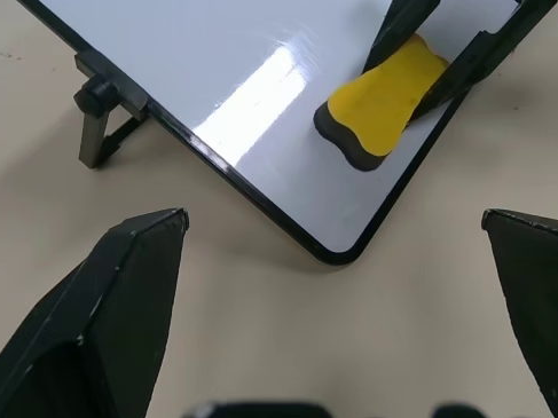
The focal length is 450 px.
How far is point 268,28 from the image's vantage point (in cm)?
20.1

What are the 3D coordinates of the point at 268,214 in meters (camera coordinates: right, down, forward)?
(-0.004, 0.002, 0.178)

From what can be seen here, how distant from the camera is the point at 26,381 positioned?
58 mm

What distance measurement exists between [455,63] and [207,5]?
11.0 cm

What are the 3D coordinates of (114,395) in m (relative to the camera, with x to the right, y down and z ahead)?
(-0.024, 0.027, 0.067)

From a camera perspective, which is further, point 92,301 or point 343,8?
point 343,8

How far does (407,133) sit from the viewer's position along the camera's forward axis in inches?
8.04

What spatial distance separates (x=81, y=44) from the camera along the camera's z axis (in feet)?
0.571

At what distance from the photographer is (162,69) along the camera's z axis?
18.1cm

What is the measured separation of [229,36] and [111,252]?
0.146m

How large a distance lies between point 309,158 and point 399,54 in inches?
2.55

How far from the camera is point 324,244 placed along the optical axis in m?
0.180

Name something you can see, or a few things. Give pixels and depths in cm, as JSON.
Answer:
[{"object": "eraser", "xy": [382, 110], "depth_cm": 19.1}]

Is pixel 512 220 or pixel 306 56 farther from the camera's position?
pixel 306 56

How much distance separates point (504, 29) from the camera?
0.181 metres

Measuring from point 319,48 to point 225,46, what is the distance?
44 mm

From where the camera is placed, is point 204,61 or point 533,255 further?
point 204,61

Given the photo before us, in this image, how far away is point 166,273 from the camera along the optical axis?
92mm
